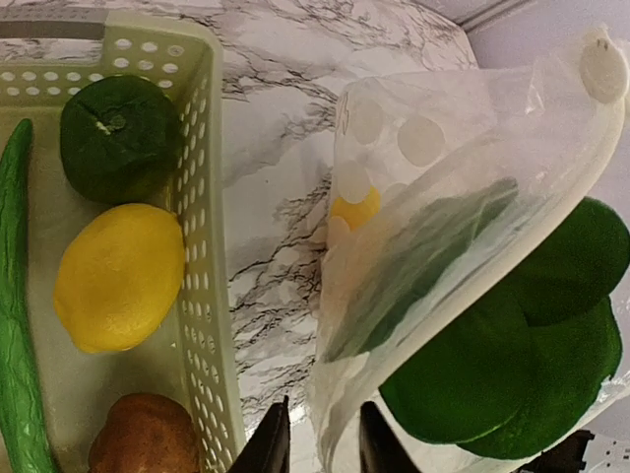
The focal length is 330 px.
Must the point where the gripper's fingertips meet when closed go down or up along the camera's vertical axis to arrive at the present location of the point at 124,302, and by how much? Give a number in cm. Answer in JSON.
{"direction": "up", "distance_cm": 2.6}

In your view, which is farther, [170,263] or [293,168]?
[293,168]

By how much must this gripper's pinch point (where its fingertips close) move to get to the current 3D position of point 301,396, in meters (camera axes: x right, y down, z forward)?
(-0.016, 0.067, 0.149)

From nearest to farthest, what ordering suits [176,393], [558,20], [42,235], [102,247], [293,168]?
[102,247], [42,235], [176,393], [293,168], [558,20]

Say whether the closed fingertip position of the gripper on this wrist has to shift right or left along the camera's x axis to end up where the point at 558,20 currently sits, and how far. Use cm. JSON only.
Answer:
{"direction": "right", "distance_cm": 42.6}

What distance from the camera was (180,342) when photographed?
0.191m

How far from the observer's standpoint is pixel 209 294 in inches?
5.55

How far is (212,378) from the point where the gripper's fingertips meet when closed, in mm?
74

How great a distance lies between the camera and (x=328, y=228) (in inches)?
10.75

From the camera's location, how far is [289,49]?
0.905 ft

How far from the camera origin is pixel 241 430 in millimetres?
130

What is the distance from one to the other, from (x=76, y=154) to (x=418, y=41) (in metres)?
0.456

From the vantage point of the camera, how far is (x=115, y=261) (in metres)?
0.134

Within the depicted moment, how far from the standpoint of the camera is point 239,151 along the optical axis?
9.38 inches

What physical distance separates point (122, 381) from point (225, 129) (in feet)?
0.624

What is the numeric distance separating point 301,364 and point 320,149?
17.9 cm

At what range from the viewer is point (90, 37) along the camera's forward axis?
118 mm

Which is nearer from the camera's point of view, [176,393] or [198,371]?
[198,371]

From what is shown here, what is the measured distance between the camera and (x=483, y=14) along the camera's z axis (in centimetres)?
48.9

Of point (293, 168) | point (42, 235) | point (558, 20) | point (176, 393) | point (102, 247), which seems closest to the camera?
point (102, 247)

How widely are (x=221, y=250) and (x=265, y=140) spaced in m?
0.141

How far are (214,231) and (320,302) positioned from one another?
141mm

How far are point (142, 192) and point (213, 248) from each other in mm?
67

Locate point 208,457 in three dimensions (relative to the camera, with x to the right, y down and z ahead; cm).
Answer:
(-6.8, 12.9, 16.4)

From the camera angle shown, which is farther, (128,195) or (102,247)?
(128,195)

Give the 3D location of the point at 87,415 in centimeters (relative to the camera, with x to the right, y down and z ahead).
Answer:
(-14.5, 10.6, 15.1)

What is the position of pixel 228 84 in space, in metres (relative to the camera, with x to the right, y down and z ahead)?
(-0.074, -0.127, 0.238)
